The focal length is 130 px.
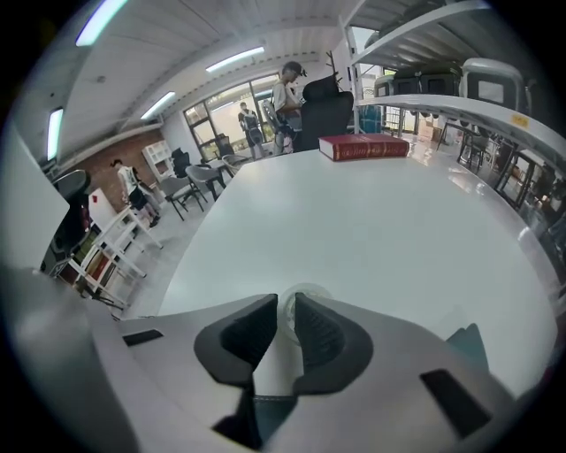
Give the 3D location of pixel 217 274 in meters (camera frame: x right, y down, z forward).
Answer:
(-0.093, 0.063, 0.171)

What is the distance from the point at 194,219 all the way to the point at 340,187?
2619 mm

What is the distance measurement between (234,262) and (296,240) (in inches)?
3.68

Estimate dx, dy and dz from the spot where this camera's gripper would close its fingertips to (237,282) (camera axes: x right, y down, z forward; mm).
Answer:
(-52, 14, 50)

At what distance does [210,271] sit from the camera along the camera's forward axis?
0.586ft

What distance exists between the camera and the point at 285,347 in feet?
0.321

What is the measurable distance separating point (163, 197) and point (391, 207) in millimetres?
5526

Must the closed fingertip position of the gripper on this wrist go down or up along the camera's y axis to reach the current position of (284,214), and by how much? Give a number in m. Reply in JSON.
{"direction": "up", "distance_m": 0.079}

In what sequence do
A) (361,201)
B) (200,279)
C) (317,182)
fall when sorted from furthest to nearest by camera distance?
(317,182)
(361,201)
(200,279)

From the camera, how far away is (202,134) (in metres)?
4.366

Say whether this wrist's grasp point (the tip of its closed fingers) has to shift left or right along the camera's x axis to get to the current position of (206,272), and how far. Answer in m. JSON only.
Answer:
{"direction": "left", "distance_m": 0.110}

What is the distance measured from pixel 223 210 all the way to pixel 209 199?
2.958m

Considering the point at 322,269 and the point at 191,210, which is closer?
the point at 322,269

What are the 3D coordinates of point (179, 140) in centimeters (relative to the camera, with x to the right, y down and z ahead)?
(-443.6, -374.0, 415.5)

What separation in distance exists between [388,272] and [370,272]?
0.067 feet

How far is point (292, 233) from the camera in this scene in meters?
0.199

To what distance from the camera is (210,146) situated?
4665 millimetres

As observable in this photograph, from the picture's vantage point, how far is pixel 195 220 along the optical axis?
2141 mm

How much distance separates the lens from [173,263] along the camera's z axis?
1.478 meters

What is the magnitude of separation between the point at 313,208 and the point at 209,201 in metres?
3.002

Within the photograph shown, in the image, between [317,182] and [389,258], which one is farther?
[317,182]

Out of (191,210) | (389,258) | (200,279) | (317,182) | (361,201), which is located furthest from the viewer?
(191,210)

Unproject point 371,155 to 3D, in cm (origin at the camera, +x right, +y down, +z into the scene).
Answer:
(26.5, -22.6, 33.8)

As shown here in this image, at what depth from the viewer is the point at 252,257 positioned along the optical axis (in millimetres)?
181

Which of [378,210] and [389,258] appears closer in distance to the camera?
[389,258]

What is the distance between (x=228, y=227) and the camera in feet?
0.801

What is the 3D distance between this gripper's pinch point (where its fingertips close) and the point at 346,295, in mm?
70
